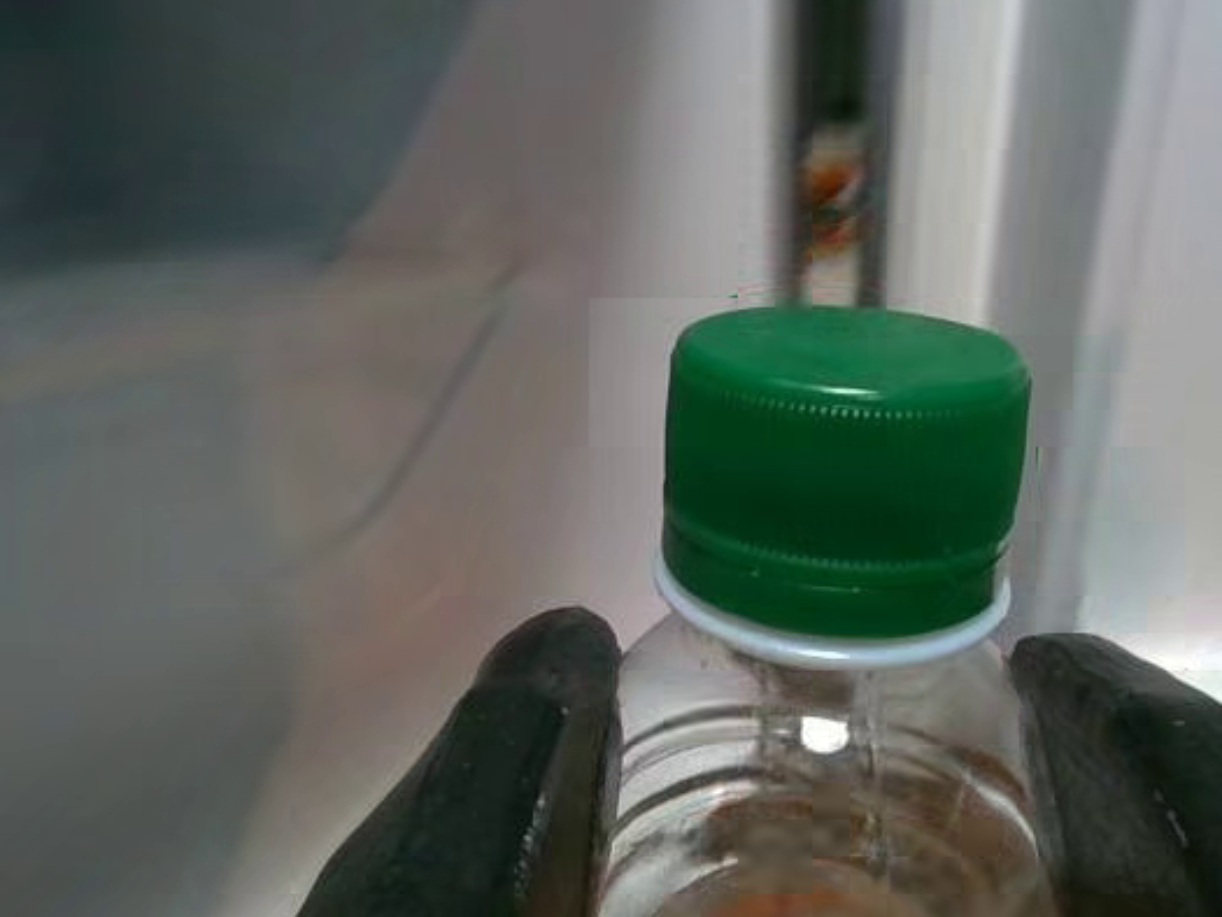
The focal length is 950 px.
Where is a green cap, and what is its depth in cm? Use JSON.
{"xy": [848, 461], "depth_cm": 6.7}
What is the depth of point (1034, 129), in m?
0.248
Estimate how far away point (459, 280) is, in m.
0.323
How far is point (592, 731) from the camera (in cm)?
7.5
